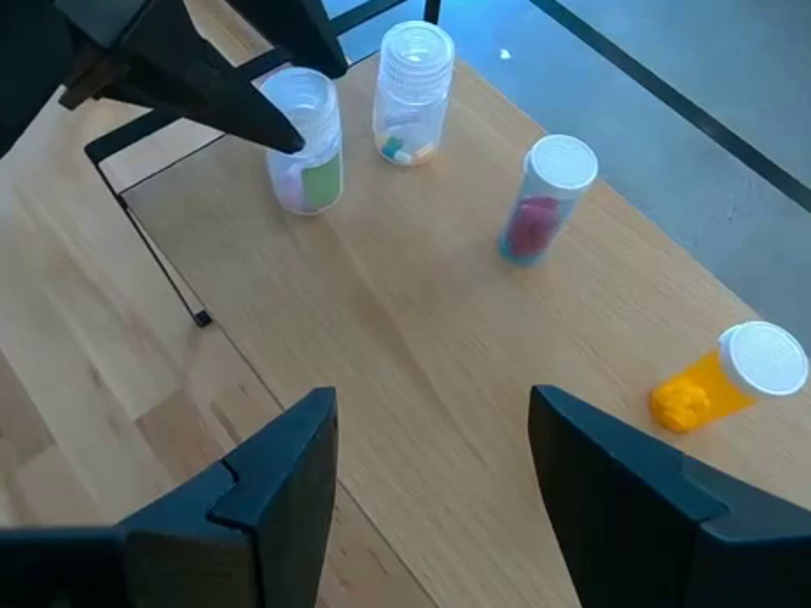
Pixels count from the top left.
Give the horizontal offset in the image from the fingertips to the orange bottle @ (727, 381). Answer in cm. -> Something like 10.6 centimetres to the right.
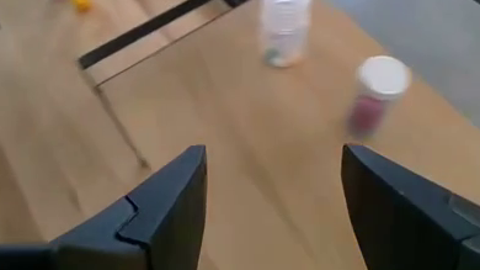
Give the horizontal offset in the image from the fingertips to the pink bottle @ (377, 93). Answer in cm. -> Something like 6.5 centimetres to the right.
